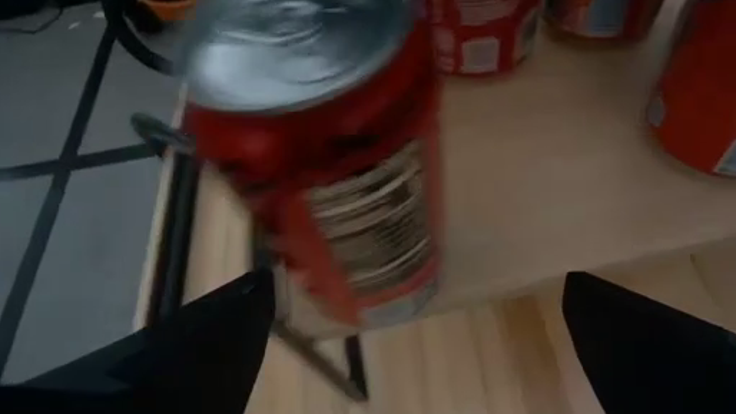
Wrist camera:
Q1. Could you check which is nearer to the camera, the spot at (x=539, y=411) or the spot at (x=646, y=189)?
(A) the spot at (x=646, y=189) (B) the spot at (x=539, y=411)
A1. (A)

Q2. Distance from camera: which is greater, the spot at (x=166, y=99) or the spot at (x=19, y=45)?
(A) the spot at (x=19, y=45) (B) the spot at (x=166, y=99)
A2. (A)

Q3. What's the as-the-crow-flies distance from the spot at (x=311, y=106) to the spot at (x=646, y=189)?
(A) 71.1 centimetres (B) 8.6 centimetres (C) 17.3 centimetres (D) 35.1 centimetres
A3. (C)

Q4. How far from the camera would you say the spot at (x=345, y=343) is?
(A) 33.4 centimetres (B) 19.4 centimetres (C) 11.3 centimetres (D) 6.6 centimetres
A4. (A)

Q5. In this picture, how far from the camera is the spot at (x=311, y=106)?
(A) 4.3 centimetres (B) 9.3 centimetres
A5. (B)

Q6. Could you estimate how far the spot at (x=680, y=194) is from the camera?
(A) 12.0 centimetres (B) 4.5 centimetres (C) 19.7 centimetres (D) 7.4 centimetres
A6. (C)

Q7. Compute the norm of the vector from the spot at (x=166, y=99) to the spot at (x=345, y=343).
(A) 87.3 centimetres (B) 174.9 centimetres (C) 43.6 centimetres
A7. (B)

